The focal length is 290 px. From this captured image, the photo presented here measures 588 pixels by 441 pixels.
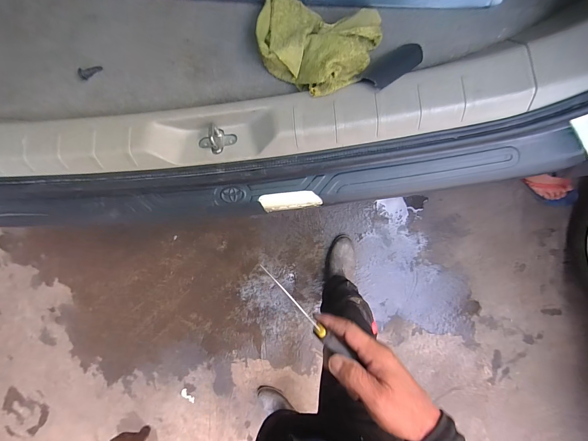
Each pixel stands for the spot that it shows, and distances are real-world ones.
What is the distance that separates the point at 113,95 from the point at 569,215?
141.2 centimetres

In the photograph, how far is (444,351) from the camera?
1108 millimetres

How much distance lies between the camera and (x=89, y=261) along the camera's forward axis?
1.198 metres

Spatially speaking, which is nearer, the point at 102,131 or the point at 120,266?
the point at 102,131

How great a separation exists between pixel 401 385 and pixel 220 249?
3.151 ft

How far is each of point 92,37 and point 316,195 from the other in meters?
0.433

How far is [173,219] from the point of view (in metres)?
1.182

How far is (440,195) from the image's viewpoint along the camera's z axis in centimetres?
106.1

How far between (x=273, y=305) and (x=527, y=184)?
3.413 feet

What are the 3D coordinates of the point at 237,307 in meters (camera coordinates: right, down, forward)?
(-0.230, 0.354, 1.158)

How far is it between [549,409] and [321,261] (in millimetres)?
1054

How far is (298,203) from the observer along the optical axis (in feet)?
1.566

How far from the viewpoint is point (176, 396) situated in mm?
1195

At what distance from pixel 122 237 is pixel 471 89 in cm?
126.9

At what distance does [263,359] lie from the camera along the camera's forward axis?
1157 mm

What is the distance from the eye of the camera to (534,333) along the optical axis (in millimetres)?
1085

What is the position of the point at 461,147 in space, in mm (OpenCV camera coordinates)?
(241, -104, 410)

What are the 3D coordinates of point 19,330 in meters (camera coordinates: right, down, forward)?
(-1.211, 0.486, 1.258)

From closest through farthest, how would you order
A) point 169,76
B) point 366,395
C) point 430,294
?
point 366,395 < point 169,76 < point 430,294

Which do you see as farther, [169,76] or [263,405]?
[263,405]

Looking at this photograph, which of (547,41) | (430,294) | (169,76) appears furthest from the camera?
(430,294)

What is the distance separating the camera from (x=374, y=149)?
400mm

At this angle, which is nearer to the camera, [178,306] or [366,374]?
[366,374]
